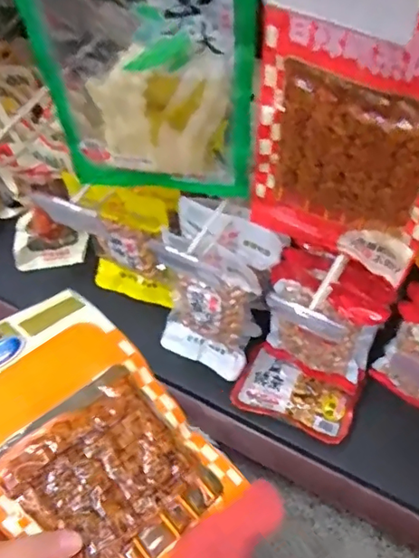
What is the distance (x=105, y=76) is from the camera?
1.620 ft

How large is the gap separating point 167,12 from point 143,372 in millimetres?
260

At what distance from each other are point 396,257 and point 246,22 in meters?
0.218

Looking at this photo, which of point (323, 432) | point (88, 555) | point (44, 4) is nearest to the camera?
point (88, 555)

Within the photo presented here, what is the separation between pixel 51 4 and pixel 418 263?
14.60 inches

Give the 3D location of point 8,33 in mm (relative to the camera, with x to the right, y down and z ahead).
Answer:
(-258, -300, 808)

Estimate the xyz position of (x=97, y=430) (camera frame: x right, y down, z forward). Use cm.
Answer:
(-8.4, 11.6, 39.0)

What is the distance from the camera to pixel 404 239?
0.471 m

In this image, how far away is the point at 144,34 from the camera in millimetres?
459

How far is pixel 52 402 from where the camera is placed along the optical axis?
400 millimetres

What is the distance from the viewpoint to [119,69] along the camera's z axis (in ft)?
1.588

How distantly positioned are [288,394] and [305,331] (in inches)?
5.44

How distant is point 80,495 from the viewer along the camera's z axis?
363mm

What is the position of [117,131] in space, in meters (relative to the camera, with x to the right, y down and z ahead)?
(-0.083, -0.125, 0.545)

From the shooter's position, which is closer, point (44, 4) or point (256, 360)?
point (44, 4)

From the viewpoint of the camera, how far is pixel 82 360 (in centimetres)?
42.2

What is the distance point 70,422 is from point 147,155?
0.279 m

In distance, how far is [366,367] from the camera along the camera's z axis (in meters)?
0.668

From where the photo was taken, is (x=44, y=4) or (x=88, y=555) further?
(x=44, y=4)

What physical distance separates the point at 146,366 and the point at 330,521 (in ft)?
1.689

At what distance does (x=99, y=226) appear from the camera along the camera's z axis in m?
0.674

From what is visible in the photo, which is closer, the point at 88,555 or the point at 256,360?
the point at 88,555

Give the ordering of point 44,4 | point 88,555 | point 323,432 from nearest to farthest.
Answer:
point 88,555, point 44,4, point 323,432
